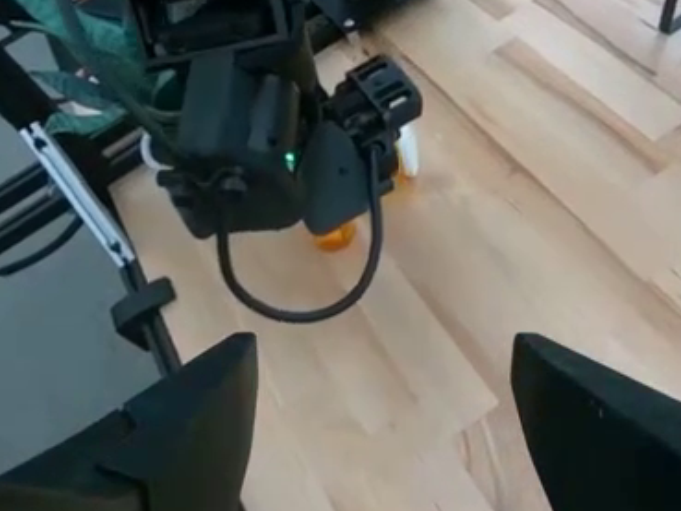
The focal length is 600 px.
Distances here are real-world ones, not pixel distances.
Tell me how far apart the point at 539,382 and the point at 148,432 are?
6.0 cm

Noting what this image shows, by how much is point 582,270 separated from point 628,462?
41.0cm

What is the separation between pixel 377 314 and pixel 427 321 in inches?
1.60

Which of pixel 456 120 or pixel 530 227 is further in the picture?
pixel 456 120

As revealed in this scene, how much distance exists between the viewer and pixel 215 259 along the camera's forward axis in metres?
0.551

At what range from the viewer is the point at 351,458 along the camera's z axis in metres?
0.430

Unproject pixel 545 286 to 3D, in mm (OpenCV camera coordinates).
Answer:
(155, 24, 457)

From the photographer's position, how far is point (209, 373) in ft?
0.281

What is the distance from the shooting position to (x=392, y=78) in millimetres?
401

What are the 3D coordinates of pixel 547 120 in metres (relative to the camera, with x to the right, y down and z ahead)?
(0.183, -0.119, 0.530)

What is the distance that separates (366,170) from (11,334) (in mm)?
1625

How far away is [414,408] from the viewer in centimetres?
43.6

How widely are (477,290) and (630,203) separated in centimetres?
13.9

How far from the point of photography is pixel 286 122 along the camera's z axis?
11.45 inches

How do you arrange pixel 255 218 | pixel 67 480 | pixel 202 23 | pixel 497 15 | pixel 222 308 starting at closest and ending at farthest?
pixel 67 480 → pixel 202 23 → pixel 255 218 → pixel 222 308 → pixel 497 15

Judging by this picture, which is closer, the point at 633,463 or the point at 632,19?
the point at 633,463

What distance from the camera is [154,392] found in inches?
3.13

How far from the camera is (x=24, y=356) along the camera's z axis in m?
1.607

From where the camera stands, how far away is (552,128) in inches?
20.63

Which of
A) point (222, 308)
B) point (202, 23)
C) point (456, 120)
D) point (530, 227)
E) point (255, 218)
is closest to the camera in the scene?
point (202, 23)

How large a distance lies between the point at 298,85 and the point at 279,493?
0.287 m

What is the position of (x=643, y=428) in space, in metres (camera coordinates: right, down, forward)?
(0.035, 0.020, 0.070)

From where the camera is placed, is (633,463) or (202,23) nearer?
(633,463)
